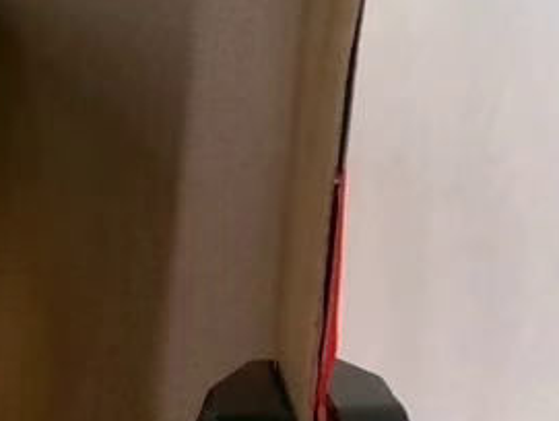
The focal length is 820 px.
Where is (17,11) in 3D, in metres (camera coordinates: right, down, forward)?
(-0.051, -0.038, 0.159)

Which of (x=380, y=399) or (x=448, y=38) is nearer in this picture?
(x=380, y=399)

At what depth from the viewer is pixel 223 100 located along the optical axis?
0.489 feet

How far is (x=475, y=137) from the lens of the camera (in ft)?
0.622

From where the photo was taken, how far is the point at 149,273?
0.477 ft

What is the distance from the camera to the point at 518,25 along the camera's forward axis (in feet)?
0.635

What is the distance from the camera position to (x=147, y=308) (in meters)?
0.144

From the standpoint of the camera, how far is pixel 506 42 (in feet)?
0.632

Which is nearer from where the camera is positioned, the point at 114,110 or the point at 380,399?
the point at 380,399

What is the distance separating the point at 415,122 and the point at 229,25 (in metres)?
0.055

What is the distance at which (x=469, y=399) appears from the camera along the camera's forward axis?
0.601 feet

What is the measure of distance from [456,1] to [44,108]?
9.6 centimetres

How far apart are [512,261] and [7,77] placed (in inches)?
4.54

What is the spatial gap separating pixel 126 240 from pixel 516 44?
102 mm

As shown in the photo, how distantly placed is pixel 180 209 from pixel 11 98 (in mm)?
41

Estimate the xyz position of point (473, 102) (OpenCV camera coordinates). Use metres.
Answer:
(0.043, -0.024, 0.190)

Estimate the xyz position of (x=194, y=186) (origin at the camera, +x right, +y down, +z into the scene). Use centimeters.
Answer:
(-1.5, -0.4, 14.8)

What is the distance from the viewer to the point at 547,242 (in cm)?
18.9

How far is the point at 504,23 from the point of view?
0.193 m

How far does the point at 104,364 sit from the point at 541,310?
0.332 ft
